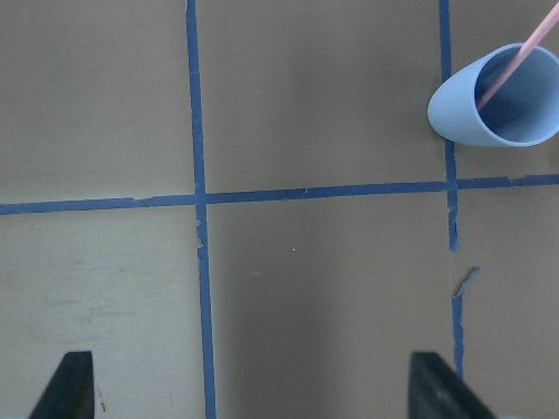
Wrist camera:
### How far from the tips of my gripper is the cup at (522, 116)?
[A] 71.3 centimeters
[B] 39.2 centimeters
B

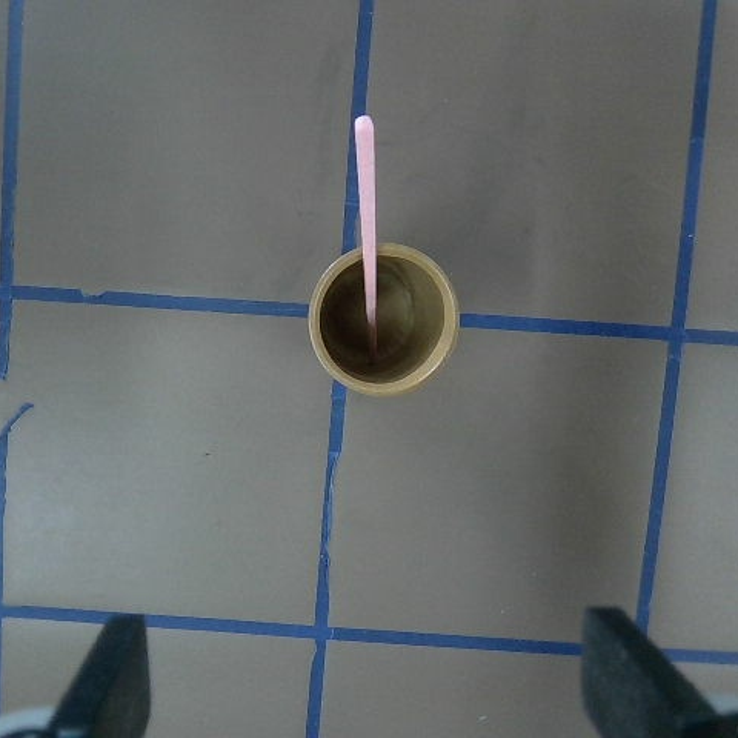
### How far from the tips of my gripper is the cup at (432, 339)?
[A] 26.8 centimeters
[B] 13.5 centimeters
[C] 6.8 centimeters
A

